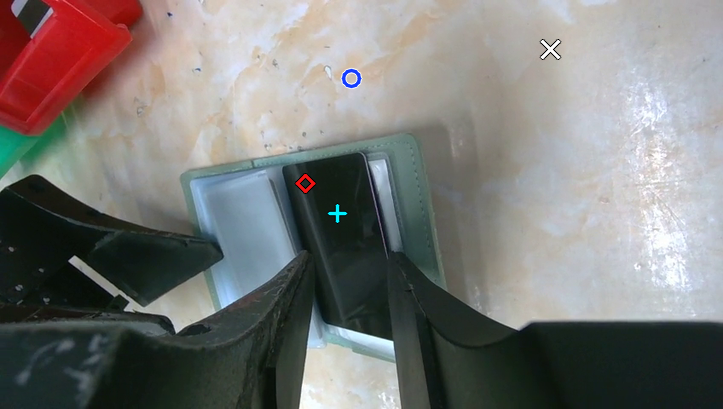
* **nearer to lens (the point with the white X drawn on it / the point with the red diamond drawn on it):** The point with the white X drawn on it
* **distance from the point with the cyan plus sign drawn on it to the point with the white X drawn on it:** 0.104 m
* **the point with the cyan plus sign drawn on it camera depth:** 0.166 m
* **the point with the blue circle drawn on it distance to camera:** 0.163 m
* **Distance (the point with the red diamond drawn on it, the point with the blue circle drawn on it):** 0.051 m
